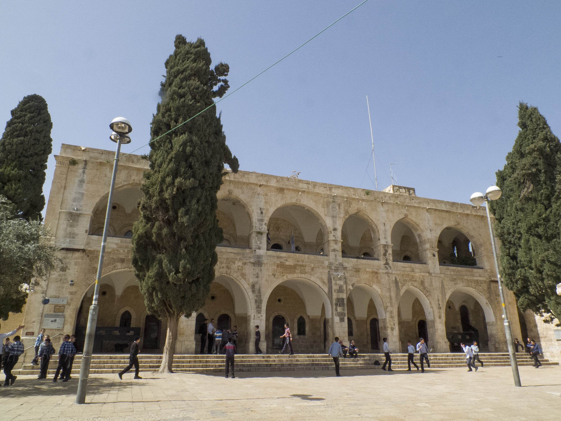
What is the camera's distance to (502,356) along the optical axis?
1707 centimetres

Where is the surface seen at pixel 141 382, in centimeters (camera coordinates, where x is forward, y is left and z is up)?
(918, 332, -410)

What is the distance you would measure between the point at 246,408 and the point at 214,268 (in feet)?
23.7

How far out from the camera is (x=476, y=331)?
73.2 feet

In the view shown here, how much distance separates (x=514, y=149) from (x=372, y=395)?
15.9 m

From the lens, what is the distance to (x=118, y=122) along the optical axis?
7.69 metres

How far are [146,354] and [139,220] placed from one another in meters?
4.53

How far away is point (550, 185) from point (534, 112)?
3881 millimetres

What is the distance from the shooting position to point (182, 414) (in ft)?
18.4

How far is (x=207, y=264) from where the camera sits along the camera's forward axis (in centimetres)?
1221

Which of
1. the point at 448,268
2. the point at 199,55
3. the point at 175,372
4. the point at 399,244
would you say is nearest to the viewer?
the point at 175,372

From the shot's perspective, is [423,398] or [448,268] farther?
[448,268]

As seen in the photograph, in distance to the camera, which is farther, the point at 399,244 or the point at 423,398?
the point at 399,244

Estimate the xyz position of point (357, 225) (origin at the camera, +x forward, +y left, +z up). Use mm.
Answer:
(21283, -4280, -844)

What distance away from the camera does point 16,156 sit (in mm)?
14261

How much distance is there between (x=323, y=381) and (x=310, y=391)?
215cm

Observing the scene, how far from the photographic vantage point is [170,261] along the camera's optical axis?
1161cm

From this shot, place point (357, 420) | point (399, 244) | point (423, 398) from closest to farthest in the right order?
1. point (357, 420)
2. point (423, 398)
3. point (399, 244)

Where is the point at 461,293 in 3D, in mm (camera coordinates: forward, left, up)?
(21812, -10351, -4715)

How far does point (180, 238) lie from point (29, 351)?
6063 mm

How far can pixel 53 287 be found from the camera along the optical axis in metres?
13.3

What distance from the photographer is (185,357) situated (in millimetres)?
12878

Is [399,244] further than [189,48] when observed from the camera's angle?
Yes
